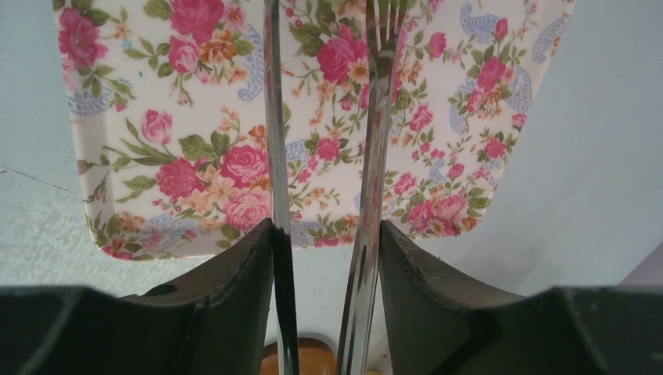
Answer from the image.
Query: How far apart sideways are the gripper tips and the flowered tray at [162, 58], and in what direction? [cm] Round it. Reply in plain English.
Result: Seen from the wrist camera, the flowered tray at [162, 58] is offset from the fingertips by 8 centimeters left.
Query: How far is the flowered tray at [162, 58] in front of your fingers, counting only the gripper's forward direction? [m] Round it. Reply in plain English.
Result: Measured along the approach axis, the fingertips are short of the flowered tray at [162, 58] by 0.08 meters.
